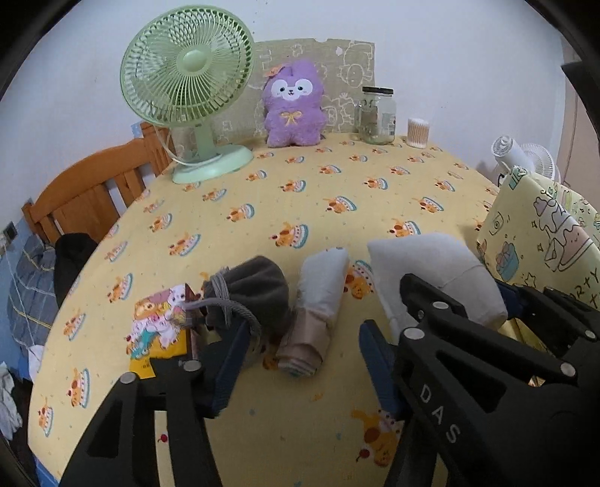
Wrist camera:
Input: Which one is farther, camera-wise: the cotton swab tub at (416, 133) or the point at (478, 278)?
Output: The cotton swab tub at (416, 133)
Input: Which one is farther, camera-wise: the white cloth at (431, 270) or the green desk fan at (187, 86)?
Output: The green desk fan
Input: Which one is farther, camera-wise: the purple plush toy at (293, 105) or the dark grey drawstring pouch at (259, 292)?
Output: The purple plush toy
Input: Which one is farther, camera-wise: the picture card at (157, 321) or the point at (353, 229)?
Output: The point at (353, 229)
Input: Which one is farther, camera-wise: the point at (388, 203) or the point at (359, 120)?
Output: The point at (359, 120)
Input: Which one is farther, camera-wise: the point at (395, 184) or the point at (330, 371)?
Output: The point at (395, 184)
